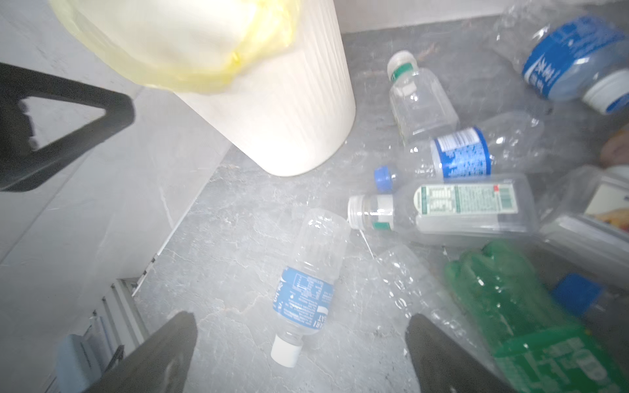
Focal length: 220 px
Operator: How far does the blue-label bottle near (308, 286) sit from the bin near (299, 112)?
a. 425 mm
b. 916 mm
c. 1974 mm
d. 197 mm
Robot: d
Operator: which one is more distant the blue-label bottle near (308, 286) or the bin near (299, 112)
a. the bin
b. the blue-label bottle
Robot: a
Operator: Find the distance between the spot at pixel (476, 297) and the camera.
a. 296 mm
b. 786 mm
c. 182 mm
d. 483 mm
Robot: c
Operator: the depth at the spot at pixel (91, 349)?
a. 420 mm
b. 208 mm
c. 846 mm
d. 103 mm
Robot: a
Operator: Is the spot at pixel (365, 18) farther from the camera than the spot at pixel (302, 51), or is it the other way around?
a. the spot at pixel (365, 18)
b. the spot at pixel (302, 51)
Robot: a
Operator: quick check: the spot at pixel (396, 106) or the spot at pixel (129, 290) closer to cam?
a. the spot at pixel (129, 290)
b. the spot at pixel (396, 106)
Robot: b
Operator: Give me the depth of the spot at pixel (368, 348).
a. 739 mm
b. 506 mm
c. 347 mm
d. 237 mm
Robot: d
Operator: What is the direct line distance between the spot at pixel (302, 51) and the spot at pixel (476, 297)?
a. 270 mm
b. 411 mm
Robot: a
